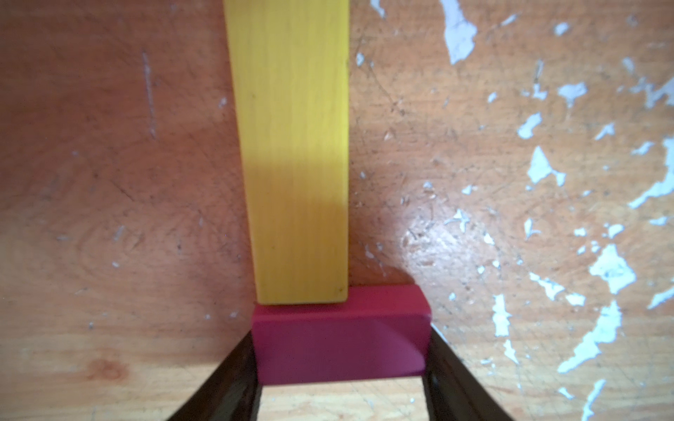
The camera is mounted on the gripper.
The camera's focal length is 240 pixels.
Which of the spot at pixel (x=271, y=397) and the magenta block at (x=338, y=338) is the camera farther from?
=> The spot at pixel (x=271, y=397) is the more distant one.
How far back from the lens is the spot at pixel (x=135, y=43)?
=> Its depth is about 6.5 cm.
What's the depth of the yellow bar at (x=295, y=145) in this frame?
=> Roughly 6.2 cm from the viewpoint.
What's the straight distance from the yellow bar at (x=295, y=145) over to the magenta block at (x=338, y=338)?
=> It comes to 5.9 cm.
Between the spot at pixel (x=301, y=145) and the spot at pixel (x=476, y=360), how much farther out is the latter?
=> 4.2 cm farther.
